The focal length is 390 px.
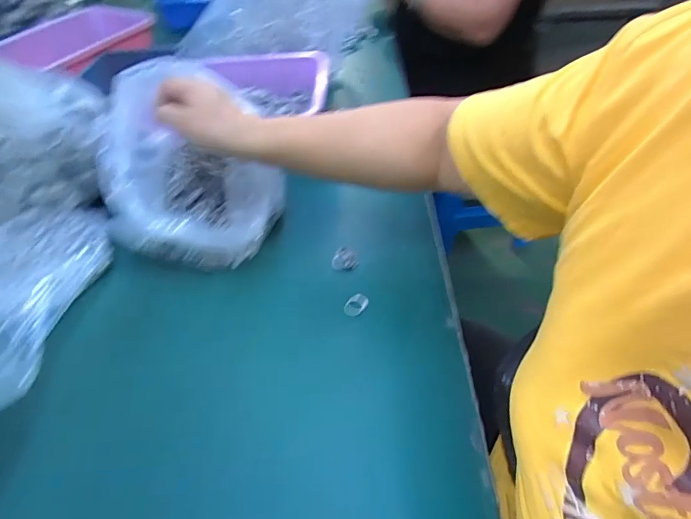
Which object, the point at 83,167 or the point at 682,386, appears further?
the point at 83,167

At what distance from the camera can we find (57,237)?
48.2cm

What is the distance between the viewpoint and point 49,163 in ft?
1.579

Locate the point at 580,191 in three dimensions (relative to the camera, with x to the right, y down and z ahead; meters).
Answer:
(0.139, -0.040, 0.231)

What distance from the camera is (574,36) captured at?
1.626m

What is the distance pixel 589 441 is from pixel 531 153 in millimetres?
176

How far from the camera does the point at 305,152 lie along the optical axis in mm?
386

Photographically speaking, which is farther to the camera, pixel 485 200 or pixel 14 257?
pixel 14 257

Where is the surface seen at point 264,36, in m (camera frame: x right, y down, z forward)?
(-0.154, -0.423, 0.741)

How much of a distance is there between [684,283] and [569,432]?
0.102 meters

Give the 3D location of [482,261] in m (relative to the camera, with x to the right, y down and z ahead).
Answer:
(0.432, 0.007, 1.226)

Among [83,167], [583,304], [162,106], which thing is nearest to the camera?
[583,304]

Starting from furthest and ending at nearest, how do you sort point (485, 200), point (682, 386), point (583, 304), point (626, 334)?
point (485, 200), point (583, 304), point (626, 334), point (682, 386)

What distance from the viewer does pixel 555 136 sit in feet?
0.784

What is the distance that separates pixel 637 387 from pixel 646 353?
0.78 inches

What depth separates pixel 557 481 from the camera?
0.734ft

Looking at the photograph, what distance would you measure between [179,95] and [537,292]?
1.127 m

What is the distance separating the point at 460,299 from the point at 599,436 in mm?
1066

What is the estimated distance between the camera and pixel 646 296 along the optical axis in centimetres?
18.5

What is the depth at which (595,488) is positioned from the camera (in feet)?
0.663

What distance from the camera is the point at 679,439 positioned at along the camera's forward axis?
0.558 ft

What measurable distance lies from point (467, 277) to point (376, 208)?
0.811 metres

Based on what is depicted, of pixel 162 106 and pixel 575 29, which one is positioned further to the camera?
pixel 575 29
